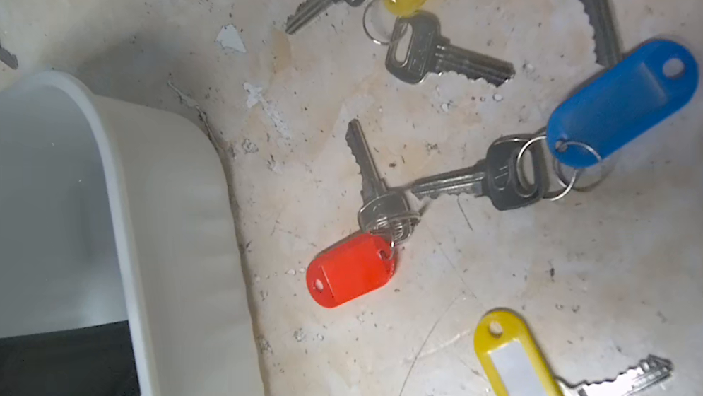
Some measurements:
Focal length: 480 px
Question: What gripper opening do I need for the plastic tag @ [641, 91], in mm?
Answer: 21 mm.

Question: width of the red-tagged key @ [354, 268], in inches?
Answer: 0.9 in.

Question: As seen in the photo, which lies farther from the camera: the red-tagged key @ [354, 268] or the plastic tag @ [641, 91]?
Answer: The red-tagged key.

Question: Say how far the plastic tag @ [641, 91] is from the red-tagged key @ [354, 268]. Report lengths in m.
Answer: 0.122 m.

